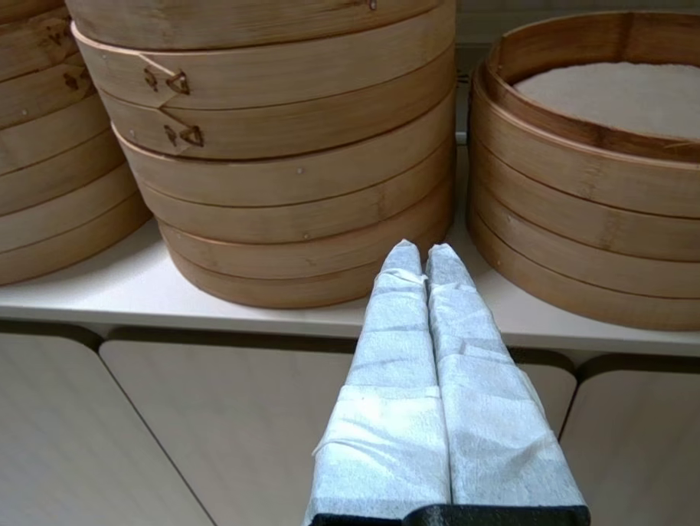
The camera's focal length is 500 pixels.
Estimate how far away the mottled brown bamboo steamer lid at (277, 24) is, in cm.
29.3
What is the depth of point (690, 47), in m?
0.435
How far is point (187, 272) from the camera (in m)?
0.423
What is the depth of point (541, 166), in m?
0.318
